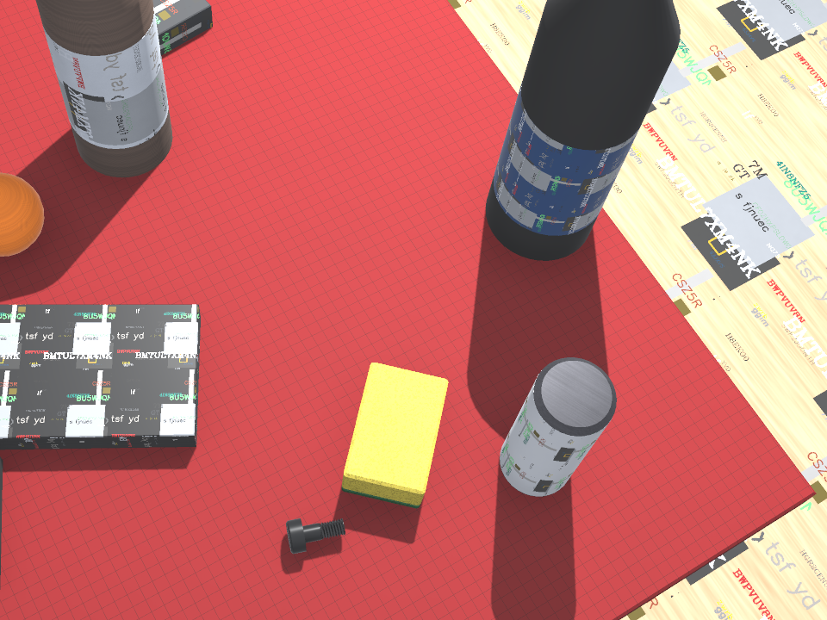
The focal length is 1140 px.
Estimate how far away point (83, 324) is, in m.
0.819
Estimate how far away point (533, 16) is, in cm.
181.4
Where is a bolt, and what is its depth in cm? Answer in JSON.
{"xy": [311, 533], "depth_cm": 77.6}
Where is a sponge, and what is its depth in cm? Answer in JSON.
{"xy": [394, 436], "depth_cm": 79.3}
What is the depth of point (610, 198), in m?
1.675
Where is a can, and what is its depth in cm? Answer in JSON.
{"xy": [557, 425], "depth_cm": 70.5}
